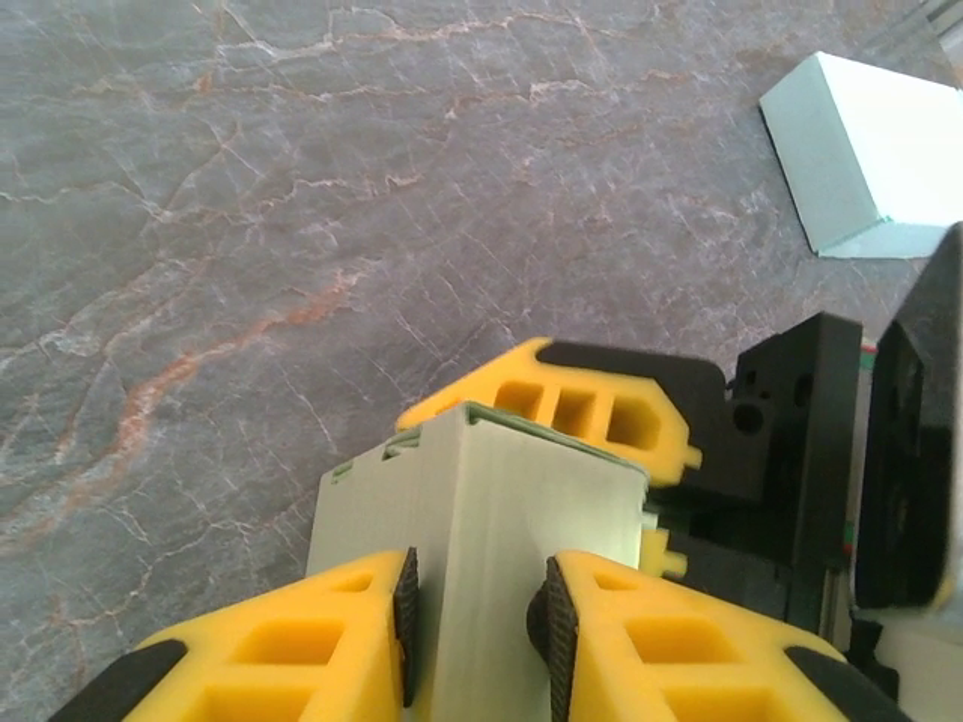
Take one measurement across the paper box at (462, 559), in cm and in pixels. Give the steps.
Actual span ≈ 4.2 cm
Edges: (415, 674), (521, 420)
Apparent span = √((521 − 415)² + (674 − 420)²) = 275 px
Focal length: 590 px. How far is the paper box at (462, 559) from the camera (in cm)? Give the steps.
Distance from the camera = focal length × actual span / apparent span = 590 × 4.2 / 275 = 9.0 cm
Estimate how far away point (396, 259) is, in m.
0.22
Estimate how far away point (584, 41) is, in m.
0.30
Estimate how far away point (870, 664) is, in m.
0.10
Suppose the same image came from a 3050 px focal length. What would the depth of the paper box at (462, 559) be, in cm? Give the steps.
Distance from the camera = focal length × actual span / apparent span = 3050 × 4.2 / 275 = 46.6 cm
